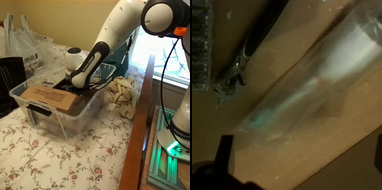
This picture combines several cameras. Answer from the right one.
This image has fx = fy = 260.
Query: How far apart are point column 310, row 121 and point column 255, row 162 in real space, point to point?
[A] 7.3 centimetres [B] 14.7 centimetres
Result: [A]
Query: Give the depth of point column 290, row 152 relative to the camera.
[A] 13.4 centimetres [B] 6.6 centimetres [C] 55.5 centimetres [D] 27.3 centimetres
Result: [D]
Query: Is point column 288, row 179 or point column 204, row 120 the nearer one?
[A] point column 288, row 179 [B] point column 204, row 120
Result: [B]
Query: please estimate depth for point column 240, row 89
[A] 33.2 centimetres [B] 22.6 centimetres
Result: [B]
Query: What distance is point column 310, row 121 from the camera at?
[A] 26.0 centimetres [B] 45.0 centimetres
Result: [A]
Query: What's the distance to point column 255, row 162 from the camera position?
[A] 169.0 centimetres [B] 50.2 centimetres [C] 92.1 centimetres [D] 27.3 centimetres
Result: [D]
